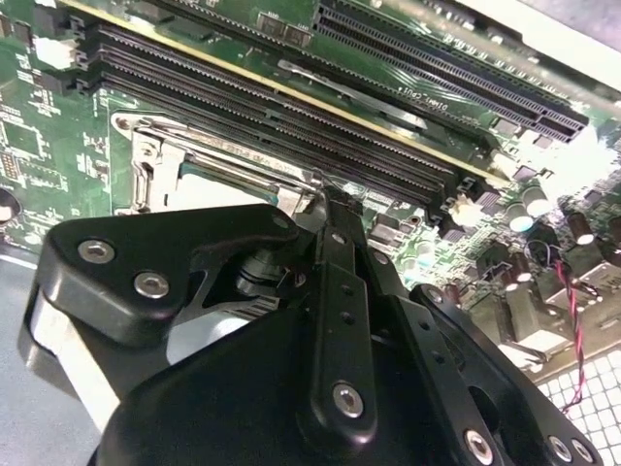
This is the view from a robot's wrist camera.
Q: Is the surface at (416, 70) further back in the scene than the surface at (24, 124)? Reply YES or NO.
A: NO
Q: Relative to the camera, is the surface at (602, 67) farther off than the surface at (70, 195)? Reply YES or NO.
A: NO
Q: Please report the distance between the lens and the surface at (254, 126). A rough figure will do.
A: about 14 cm
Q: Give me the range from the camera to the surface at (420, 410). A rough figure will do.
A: about 7 cm
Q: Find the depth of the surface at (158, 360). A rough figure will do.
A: about 7 cm
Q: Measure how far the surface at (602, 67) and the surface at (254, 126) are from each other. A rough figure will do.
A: about 11 cm
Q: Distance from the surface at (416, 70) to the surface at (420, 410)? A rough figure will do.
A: about 9 cm
